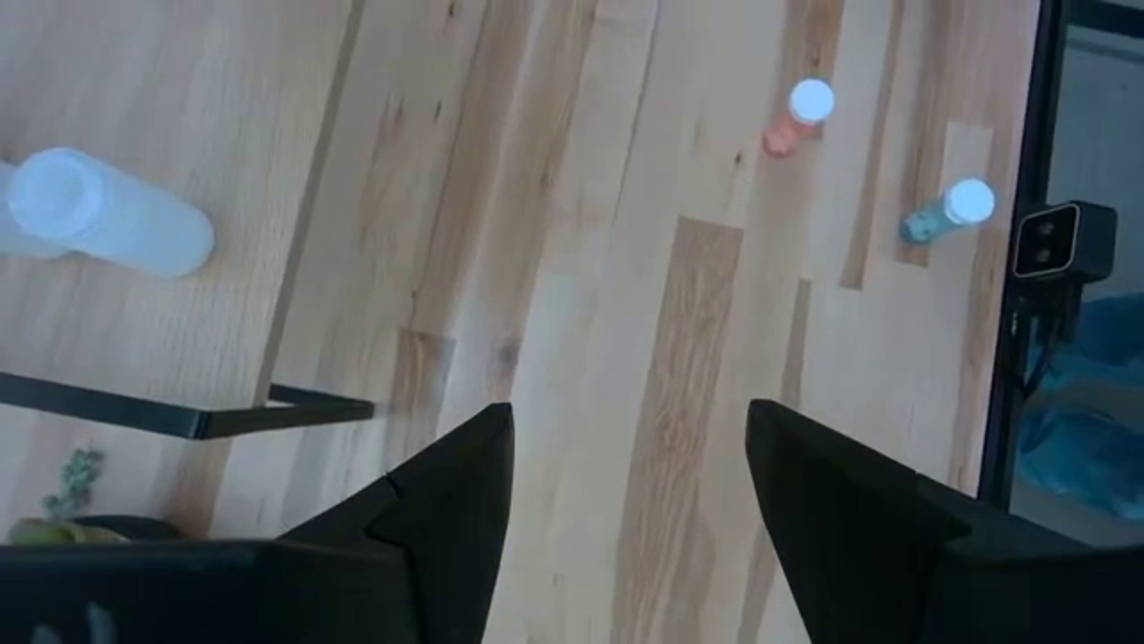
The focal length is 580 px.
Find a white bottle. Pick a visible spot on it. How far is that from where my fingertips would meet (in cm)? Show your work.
Where the fingertips would meet: pixel (631, 429), depth ≈ 11.0 cm
White bottle: pixel (81, 204), depth ≈ 18.9 cm
Ahead = object depth − fingertip depth = 18.9 − 11.0 = 7.9 cm
Right of the fingertips ≈ -17.4 cm
Down from the fingertips ≈ -6.0 cm
Total distance = √(ahead² + right² + down²) = √(7.9² + (-17.4)² + (-6.0)²) = 20.0 cm
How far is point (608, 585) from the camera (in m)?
0.378
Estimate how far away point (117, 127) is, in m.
0.254
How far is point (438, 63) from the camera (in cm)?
41.5
